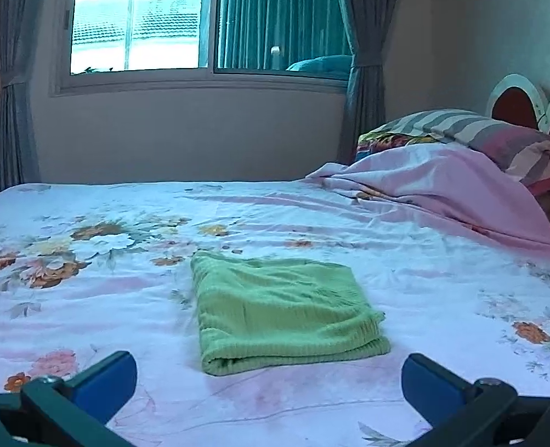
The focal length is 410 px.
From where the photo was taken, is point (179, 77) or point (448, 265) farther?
point (179, 77)

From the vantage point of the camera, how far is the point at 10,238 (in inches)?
30.77

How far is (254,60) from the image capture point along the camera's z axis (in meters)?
2.165

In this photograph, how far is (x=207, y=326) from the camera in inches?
17.88

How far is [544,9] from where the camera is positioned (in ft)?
3.743

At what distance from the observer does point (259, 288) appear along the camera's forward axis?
0.542 metres

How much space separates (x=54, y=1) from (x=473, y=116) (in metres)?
2.112

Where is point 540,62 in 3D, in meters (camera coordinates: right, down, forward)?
(1.001, -0.634, 1.225)

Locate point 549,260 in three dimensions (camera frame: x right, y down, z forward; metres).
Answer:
(0.632, 0.070, 0.785)

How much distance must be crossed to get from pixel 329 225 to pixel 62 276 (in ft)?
1.912

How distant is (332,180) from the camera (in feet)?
4.359

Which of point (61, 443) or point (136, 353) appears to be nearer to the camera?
point (61, 443)

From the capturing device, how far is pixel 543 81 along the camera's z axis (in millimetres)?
1226

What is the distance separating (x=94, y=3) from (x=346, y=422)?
238.0 centimetres

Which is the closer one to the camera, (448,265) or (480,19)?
(448,265)

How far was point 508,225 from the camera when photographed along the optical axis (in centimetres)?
90.1

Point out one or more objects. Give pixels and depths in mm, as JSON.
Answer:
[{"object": "bunched pink blanket", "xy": [441, 189], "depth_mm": 971}, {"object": "striped pillow", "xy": [479, 134], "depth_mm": 1066}]

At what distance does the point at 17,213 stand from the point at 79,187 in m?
0.368
